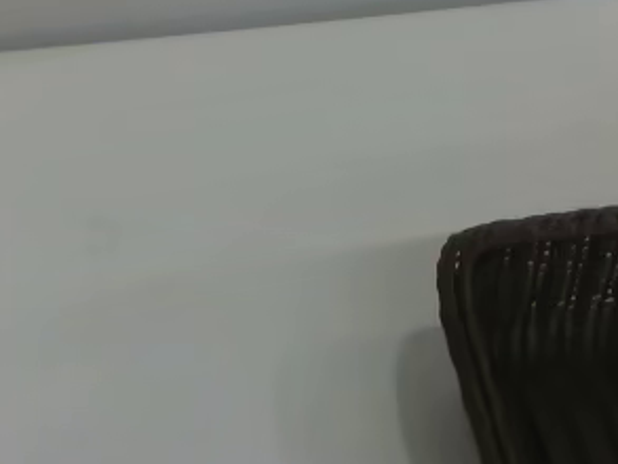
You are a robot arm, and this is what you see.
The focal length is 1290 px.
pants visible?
Nope
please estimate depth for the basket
22.9 inches.
